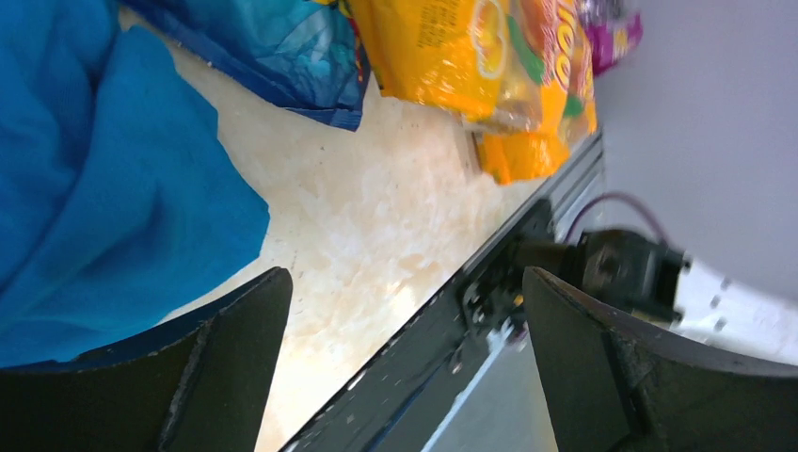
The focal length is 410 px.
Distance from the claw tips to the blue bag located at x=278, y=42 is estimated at 128 millimetres.
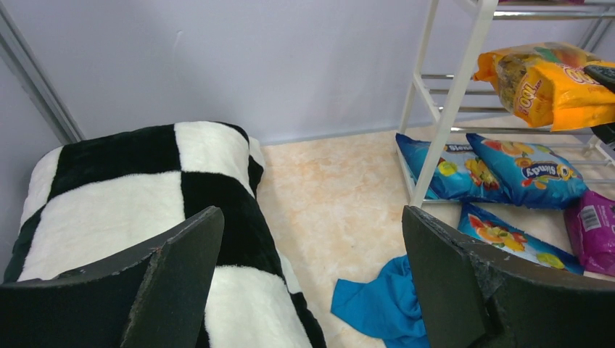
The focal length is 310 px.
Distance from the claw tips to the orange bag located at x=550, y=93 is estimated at 368 millimetres.
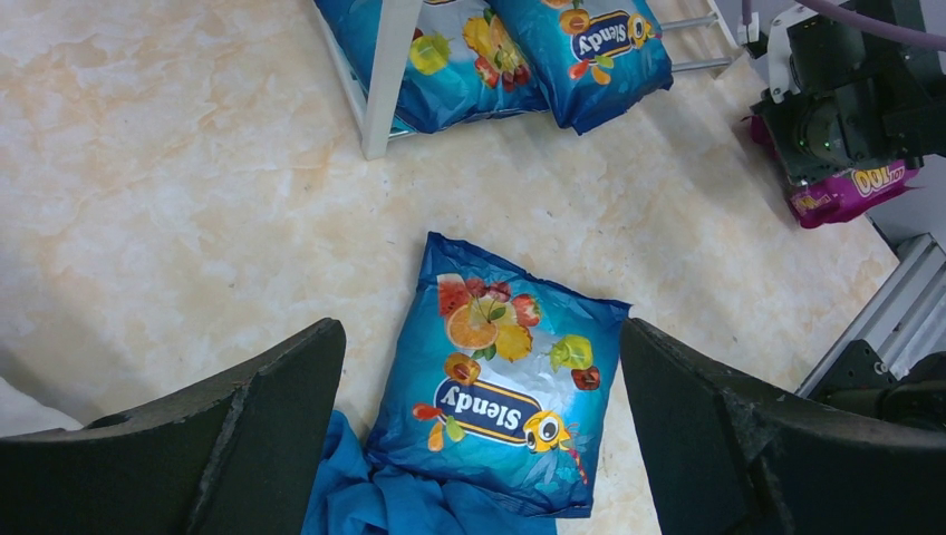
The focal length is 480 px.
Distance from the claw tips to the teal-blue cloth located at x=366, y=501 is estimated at 226 millimetres.
